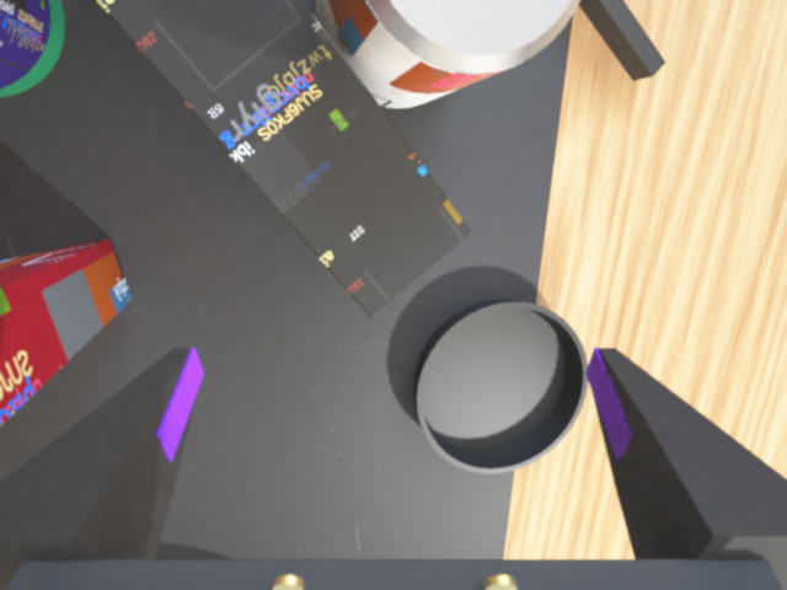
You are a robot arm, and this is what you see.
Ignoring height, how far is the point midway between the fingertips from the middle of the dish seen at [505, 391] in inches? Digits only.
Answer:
4.4
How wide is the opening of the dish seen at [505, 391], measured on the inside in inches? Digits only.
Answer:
3.7
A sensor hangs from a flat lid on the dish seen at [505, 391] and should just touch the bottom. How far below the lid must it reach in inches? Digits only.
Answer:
0.6
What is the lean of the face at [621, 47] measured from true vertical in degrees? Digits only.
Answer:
0
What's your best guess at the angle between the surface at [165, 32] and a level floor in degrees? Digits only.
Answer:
0
